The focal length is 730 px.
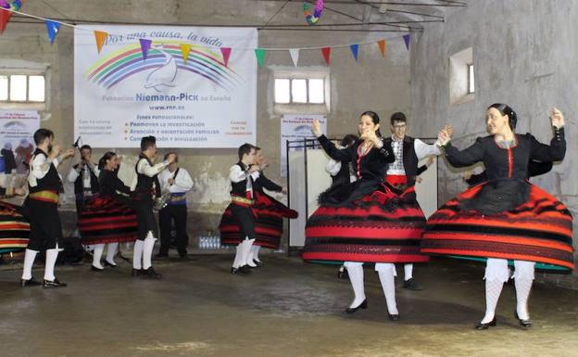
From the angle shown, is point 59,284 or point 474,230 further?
point 59,284

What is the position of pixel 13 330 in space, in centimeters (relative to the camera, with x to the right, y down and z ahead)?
(-180, 99, 478)

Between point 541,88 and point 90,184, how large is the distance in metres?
5.93

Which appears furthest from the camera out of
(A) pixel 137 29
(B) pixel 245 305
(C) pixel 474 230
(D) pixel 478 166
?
(A) pixel 137 29

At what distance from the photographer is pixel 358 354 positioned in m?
4.08

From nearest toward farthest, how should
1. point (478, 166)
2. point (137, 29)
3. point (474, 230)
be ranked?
point (474, 230) → point (478, 166) → point (137, 29)

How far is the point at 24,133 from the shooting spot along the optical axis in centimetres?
1117

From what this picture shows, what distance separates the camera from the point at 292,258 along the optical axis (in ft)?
34.4

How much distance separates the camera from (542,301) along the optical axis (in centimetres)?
614

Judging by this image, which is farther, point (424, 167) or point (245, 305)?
point (424, 167)

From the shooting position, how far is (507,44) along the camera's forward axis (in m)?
8.45

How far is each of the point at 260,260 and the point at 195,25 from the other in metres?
3.92

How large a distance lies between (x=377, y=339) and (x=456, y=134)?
615cm

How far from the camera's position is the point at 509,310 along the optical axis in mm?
5645

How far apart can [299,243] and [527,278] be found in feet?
19.5

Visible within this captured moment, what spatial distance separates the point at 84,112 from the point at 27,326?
6640 millimetres

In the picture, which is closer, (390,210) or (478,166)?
(390,210)

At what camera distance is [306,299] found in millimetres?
6219

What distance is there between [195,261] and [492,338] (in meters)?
6.15

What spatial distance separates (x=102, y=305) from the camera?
592 centimetres

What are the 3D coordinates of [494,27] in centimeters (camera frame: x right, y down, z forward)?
(248, -182, 881)

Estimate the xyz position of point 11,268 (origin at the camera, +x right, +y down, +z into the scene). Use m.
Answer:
(-3.48, 1.13, 9.15)

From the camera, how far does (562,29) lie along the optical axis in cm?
723
